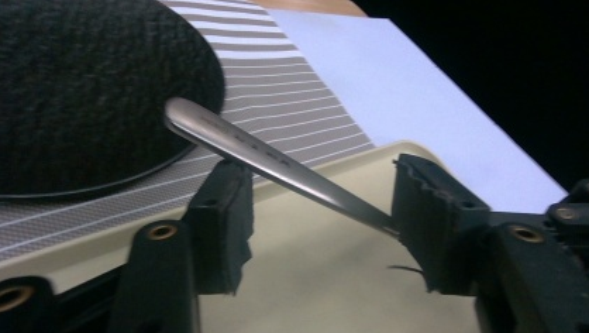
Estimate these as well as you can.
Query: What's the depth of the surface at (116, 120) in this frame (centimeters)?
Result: Estimated at 19 cm.
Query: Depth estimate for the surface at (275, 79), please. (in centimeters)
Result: Looks like 30 cm.
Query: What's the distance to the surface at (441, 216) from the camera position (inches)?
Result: About 3 in.
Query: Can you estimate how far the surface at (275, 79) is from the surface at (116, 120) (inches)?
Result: Approximately 6 in.
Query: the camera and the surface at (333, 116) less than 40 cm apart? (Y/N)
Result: Y
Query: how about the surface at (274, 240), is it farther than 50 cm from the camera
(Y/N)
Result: N
